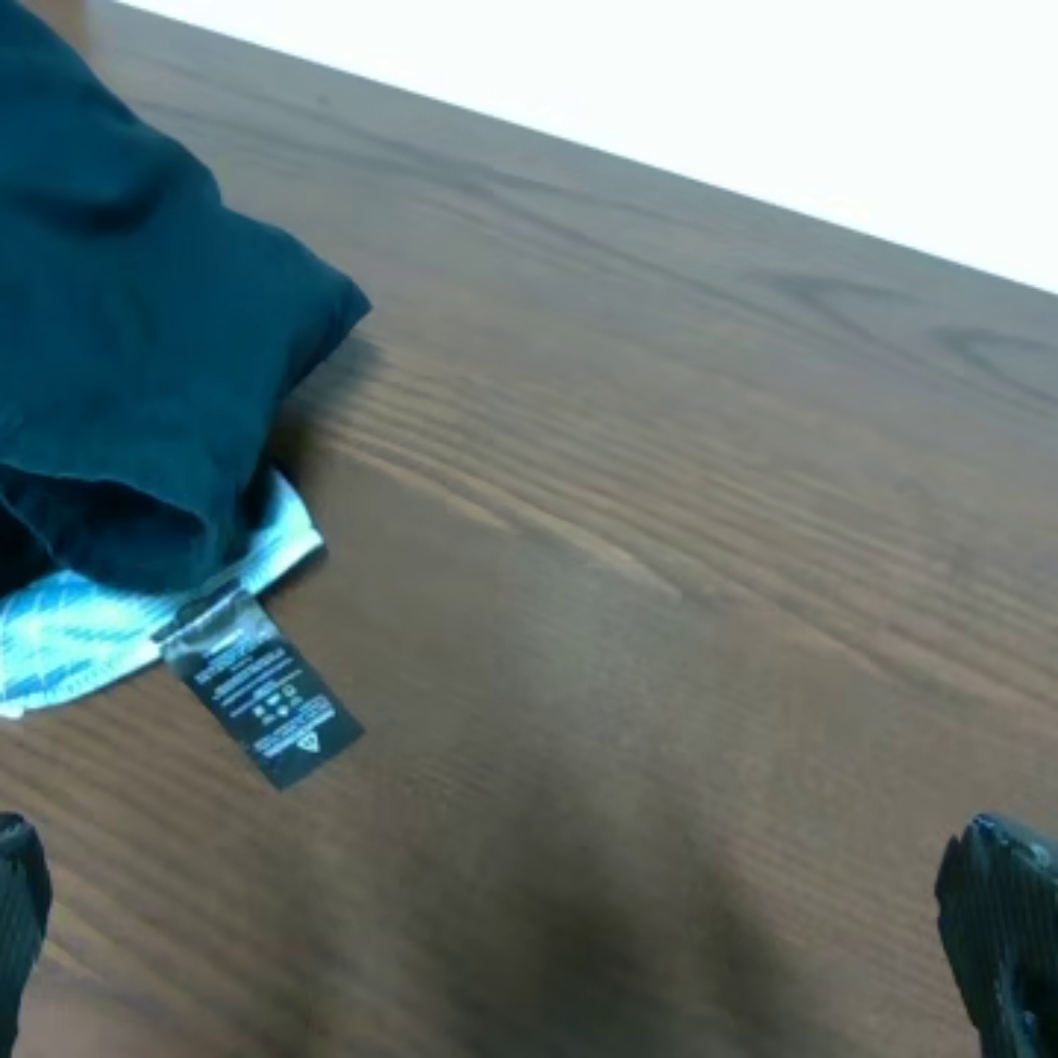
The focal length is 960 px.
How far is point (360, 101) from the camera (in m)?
0.591
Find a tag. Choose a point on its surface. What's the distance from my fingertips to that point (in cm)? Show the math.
Where the fingertips would meet: at (490, 869), depth ≈ 9.5 cm
Tag: at (230, 650), depth ≈ 27.6 cm
Forward = object depth − fingertip depth = 27.6 − 9.5 = 18.1 cm
Right of the fingertips ≈ -7.7 cm
Down from the fingertips ≈ 0.1 cm
Distance = √(forward² + right² + down²) = √(18.1² + (-7.7)² + 0.1²) = 19.7 cm
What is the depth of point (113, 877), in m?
0.226
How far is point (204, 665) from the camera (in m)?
0.272
